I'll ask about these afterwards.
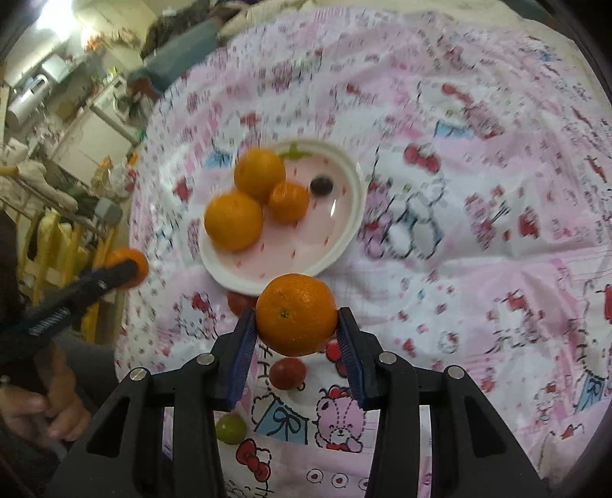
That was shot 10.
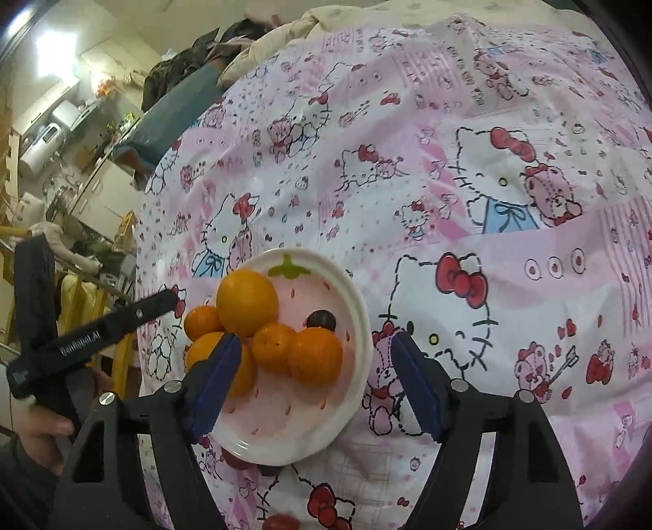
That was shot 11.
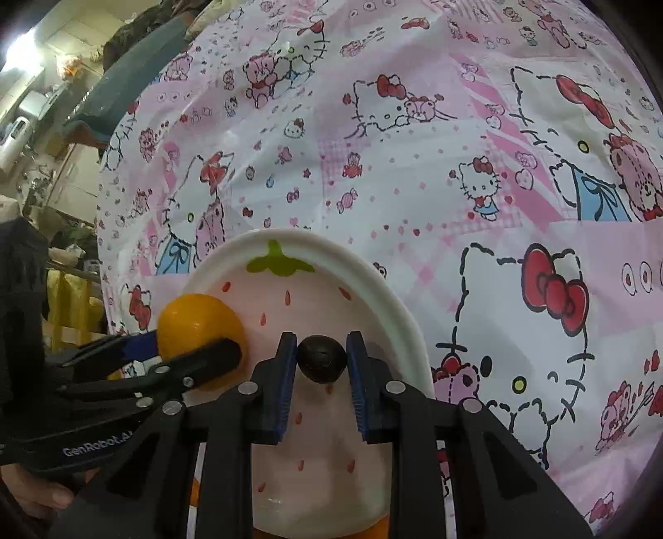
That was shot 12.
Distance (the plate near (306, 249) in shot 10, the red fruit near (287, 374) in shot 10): 121 mm
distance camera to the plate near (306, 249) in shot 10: 239 mm
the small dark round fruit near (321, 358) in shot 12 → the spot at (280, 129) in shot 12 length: 163 mm
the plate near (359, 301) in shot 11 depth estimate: 179 mm
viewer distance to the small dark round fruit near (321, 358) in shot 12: 110 mm
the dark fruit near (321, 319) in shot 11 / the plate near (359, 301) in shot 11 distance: 38 mm
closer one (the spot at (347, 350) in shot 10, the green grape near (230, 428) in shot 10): The spot at (347, 350) in shot 10
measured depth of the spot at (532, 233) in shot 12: 93 mm
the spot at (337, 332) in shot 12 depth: 136 mm
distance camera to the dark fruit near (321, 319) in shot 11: 200 mm
